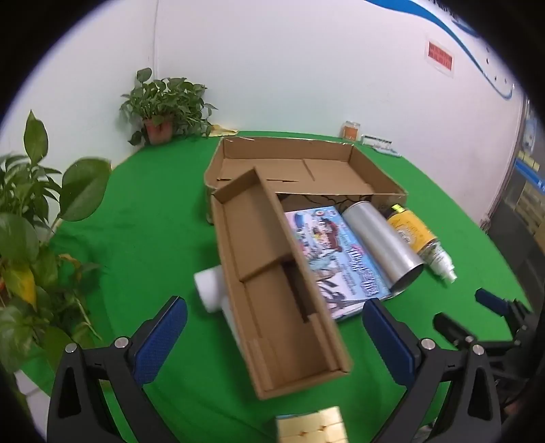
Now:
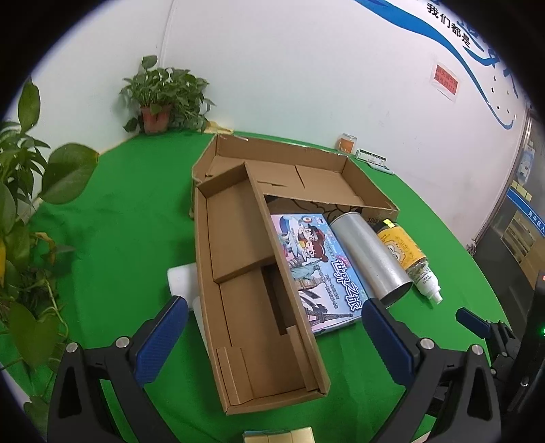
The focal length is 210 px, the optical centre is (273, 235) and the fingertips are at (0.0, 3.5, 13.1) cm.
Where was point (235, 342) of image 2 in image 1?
[263, 334]
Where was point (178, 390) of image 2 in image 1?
[214, 383]
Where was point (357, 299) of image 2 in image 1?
[373, 284]
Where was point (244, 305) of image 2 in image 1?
[269, 300]
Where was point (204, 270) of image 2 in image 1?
[229, 271]
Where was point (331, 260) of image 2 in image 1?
[346, 250]
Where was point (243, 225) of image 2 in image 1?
[261, 225]
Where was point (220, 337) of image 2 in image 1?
[249, 331]
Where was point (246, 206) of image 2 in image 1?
[260, 208]
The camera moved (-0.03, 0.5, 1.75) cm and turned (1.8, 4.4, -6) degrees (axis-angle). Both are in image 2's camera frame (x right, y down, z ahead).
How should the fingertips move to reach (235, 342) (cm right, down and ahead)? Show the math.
Same point in image 1: (263, 334)
Lens distortion: too large to triangulate
Estimated depth ~ 16.0 cm
Right of the camera ~ -3.3 cm
Down from the camera ~ 9.1 cm
From the fingertips = (right, down, depth) - fingertips = (-3.3, 9.1, 16.0) - (0.0, 3.5, 13.1) = (-3.3, 5.6, 2.9) cm
Between the fingers? no
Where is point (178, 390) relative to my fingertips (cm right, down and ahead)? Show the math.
Same point in image 1: (214, 383)
Lens distortion: too large to triangulate
Estimated depth ~ 14.9 cm
Right of the camera ~ -9.3 cm
Down from the camera ~ 15.2 cm
From the fingertips = (right, down, depth) - fingertips = (-9.3, 15.2, 14.9) - (0.0, 3.5, 13.1) = (-9.3, 11.7, 1.8) cm
Between the fingers? no
